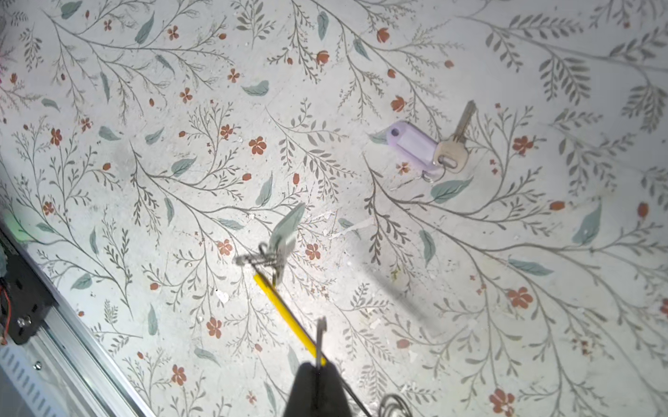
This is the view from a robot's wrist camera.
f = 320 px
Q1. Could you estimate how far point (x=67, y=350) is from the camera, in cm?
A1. 35.0 centimetres, roughly.

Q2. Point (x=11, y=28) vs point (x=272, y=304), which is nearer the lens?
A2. That would be point (x=272, y=304).

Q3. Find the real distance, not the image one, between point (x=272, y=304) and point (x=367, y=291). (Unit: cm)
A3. Looks like 8.9 centimetres.

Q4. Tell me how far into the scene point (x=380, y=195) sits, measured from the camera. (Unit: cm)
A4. 26.7 centimetres from the camera.

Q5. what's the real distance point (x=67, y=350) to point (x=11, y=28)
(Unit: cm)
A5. 36.9 centimetres

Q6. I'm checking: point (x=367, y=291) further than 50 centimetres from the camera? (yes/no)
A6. no

